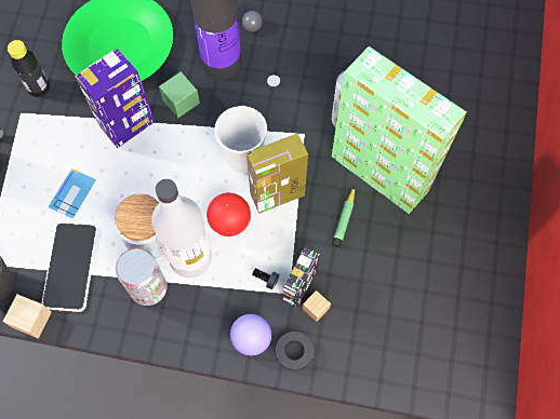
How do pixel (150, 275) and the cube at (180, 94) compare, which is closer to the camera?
pixel (150, 275)
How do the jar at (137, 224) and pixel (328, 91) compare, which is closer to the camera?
the jar at (137, 224)
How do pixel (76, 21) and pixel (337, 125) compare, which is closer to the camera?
pixel (337, 125)
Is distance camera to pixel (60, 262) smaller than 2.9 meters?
yes
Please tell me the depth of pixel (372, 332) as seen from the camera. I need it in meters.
roughly 1.23 meters
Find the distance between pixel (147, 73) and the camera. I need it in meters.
roughly 1.39 meters
